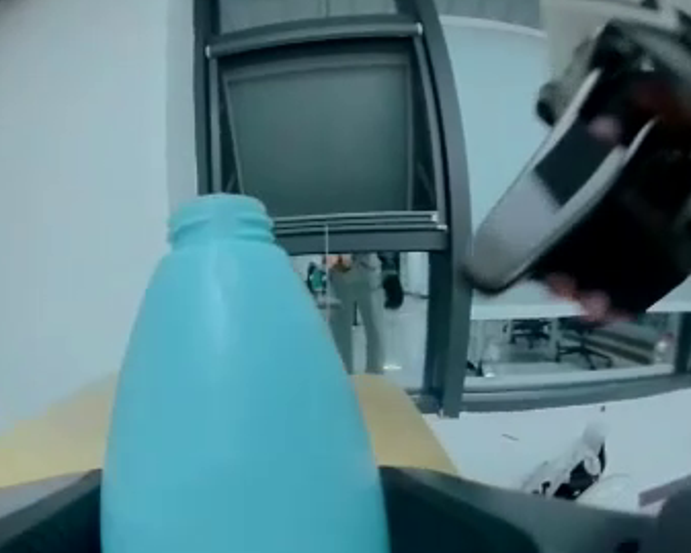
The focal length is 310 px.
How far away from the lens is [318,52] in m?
1.232

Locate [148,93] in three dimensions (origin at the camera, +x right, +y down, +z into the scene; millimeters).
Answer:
(-597, -643, 832)

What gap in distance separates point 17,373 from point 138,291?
796mm

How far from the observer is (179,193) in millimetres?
933

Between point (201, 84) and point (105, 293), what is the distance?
3.035 feet

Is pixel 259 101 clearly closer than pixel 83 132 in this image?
No

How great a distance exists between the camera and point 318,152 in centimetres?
139.2

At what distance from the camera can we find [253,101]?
4.221 feet

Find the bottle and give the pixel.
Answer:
(240, 494)

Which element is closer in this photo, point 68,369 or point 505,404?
point 68,369

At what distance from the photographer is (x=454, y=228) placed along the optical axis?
3.820ft

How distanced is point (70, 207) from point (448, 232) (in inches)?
53.68

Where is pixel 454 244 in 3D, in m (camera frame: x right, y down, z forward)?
(0.391, -0.116, 1.166)

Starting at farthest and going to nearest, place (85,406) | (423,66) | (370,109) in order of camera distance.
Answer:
(370,109)
(423,66)
(85,406)

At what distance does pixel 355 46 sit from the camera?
4.017 feet

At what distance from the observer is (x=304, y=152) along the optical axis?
1387 millimetres

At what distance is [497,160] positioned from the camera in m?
1.265

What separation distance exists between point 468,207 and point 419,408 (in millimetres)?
790
